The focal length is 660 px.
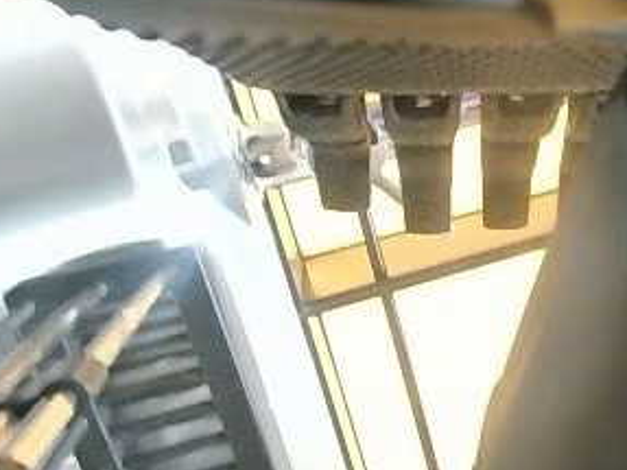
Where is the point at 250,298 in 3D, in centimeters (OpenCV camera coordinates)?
(-3.3, 3.6, 39.2)

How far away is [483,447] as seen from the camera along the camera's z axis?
0.08m

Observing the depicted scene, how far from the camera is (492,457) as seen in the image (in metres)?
0.07

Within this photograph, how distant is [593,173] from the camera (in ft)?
0.18

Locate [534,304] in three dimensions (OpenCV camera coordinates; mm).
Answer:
(23, 7, 67)

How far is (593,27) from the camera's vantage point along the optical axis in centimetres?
6.1

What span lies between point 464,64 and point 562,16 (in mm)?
19

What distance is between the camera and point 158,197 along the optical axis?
0.36 metres

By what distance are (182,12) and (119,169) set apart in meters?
0.29

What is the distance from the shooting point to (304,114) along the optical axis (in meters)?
0.12

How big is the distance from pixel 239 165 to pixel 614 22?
32.1 cm

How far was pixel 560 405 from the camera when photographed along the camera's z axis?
6.2 centimetres

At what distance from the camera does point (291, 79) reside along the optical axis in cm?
9.1

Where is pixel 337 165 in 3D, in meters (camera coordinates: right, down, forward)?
(0.005, -0.015, 0.150)

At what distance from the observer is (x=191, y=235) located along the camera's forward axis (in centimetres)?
36.9

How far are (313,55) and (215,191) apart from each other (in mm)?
293
